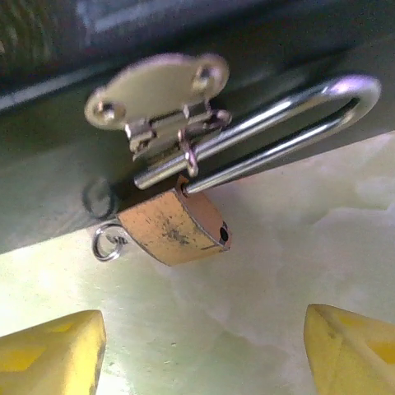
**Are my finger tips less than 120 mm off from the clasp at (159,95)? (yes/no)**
yes

